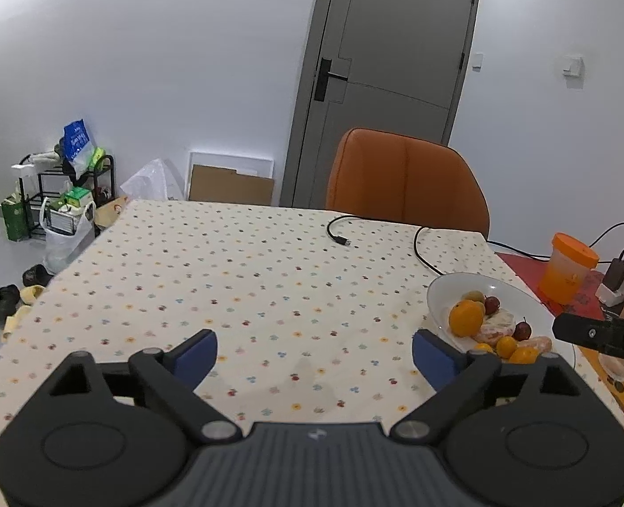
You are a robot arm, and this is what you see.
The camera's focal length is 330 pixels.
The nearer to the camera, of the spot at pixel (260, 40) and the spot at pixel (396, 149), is the spot at pixel (396, 149).
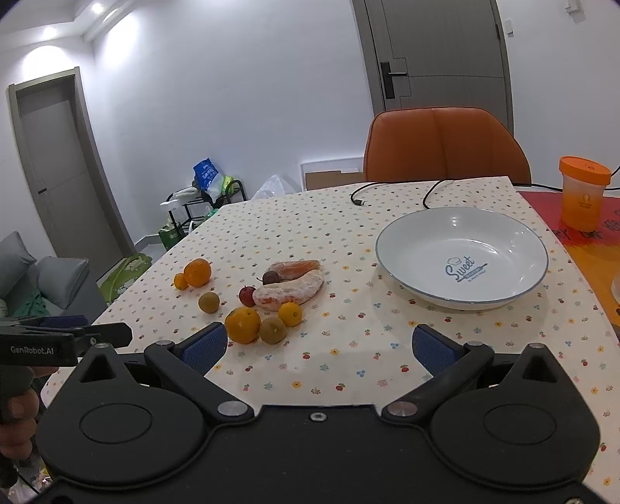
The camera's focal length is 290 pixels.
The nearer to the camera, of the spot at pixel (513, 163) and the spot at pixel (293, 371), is the spot at pixel (293, 371).
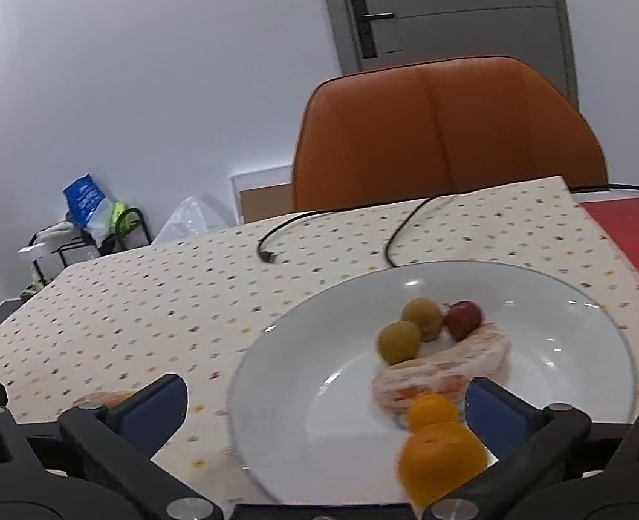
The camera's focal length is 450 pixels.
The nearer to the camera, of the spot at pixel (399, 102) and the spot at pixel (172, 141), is the spot at pixel (399, 102).
